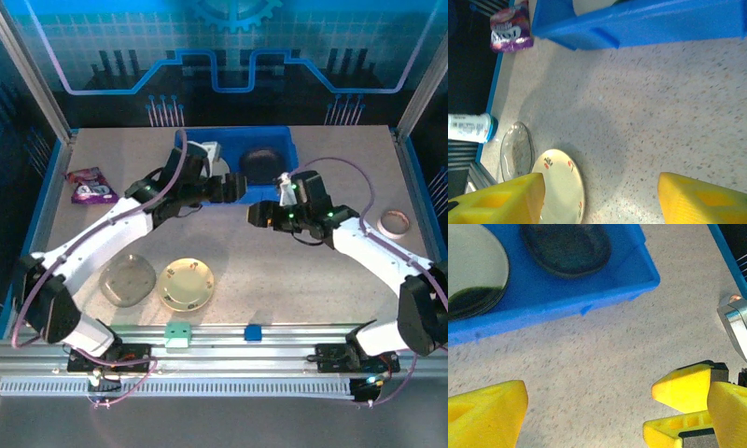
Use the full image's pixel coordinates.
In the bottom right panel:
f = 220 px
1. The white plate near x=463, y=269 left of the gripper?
yes
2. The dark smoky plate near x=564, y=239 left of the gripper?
yes
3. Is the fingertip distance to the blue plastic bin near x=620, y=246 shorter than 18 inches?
yes
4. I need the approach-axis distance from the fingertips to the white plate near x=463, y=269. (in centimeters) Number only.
20
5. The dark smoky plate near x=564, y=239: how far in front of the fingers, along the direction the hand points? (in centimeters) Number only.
32
